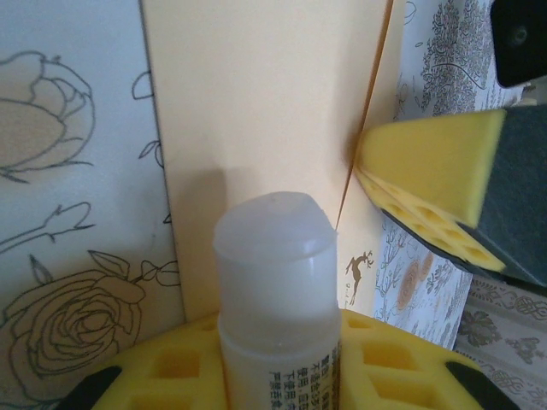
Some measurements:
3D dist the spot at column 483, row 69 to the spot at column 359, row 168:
21.3 cm
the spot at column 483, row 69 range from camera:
25.6 cm
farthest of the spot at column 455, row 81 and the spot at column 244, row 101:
The spot at column 455, row 81
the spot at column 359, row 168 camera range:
11.6 cm
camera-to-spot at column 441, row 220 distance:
10.5 cm
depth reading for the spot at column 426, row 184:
9.9 cm
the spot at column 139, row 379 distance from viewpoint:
6.1 cm
